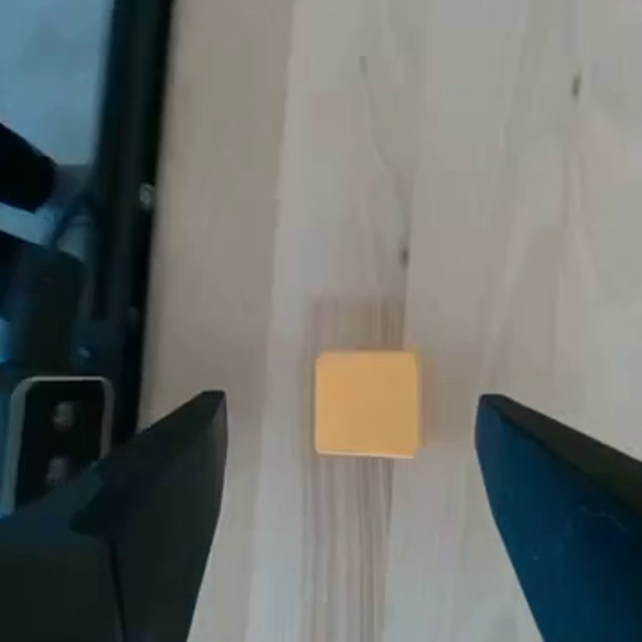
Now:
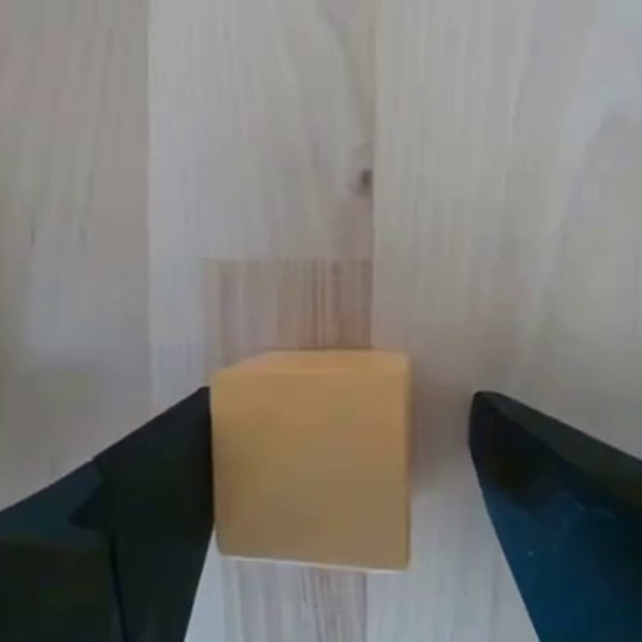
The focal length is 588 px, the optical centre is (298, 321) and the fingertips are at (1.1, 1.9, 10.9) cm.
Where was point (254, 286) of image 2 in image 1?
[335, 313]
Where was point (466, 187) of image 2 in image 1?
[460, 265]
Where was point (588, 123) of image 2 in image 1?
[529, 232]
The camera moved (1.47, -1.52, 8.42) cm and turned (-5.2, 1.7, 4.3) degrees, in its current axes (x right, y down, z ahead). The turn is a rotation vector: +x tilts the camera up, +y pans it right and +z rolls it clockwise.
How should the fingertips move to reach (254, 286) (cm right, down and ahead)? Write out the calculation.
Same point in image 1: (335, 313)
Lens distortion: small
Corrected for the turn = (335, 313) rotated by (5.2, -1.7, -4.3) degrees = (315, 257)
Disparity in x = 315 - 254 = 61 px
Pixels from centre = 315 - 298 = 17 px
Depth = (focal length * move right - pixels from centre * move ahead) / disparity = (588 * 1.47 - 17 * 8.42) / 61 = (864.36 - 143.14) / 61 = 721.22 / 61 = 11.8 cm
Right of the camera = (x - centre x) * depth / focal length = (254 - 298) * 11.8 / 588 = -0.9 cm
Down from the camera = (y - centre y) * depth / focal length = (286 - 321) * 11.8 / 588 = -0.7 cm
From the fingertips = (right, down, depth) - fingertips = (-0.9, -0.7, 11.8) - (1.1, 1.9, 10.9) = (-2.0, -2.6, 0.9) cm
Would closing now pinch that exact spot? no
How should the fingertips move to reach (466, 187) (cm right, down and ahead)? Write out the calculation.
Same point in image 1: (460, 265)
Lens distortion: small
Corrected for the turn = (460, 265) rotated by (5.2, -1.7, -4.3) degrees = (437, 200)
Disparity in x = 437 - 466 = -29 px
Pixels from centre = 437 - 298 = 139 px
Depth = (focal length * move right - pixels from centre * move ahead) / disparity = (588 * 1.47 - 139 * 8.42) / (-29) = (864.36 - 1170.38) / (-29) = -306.02 / (-29) = 10.6 cm
Right of the camera = (x - centre x) * depth / focal length = (466 - 298) * 10.6 / 588 = 3.0 cm
Down from the camera = (y - centre y) * depth / focal length = (187 - 321) * 10.6 / 588 = -2.4 cm
From the fingertips = (right, down, depth) - fingertips = (3.0, -2.4, 10.6) - (1.1, 1.9, 10.9) = (1.9, -4.3, -0.3) cm
Would closing now pinch that exact spot? no
